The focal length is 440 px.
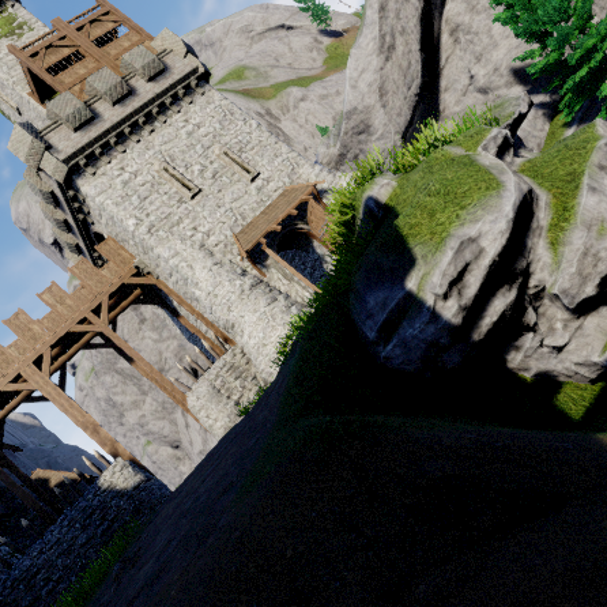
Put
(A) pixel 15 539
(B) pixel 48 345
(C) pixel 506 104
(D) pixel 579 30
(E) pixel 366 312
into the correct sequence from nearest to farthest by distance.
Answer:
(E) pixel 366 312
(C) pixel 506 104
(B) pixel 48 345
(A) pixel 15 539
(D) pixel 579 30

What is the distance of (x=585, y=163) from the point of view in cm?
712

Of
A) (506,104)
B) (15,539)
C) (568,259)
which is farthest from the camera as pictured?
(15,539)

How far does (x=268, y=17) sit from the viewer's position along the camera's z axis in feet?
231

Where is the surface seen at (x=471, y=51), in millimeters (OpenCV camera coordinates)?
(10717, -16212, 31621)

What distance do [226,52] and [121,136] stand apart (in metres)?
61.4

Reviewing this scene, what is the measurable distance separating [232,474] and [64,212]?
22.6 m

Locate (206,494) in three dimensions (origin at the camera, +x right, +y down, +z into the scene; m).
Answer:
(-2.03, 3.97, 8.47)

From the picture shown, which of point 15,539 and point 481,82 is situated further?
point 481,82

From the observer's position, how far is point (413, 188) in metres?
8.64

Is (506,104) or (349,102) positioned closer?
(506,104)

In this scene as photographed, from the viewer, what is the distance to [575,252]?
6.52m

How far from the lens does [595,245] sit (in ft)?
21.2

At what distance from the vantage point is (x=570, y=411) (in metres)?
6.77

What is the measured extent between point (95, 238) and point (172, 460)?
1812 inches

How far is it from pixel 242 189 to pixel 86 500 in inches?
665

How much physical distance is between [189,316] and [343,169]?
16.7 m

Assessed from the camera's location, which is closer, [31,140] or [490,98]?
[31,140]

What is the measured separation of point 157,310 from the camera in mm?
28764

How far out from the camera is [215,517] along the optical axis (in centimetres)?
609

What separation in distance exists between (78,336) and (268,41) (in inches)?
2292

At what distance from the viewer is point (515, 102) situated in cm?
1214

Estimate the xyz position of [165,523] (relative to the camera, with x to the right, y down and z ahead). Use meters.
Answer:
(-3.57, 5.66, 10.36)
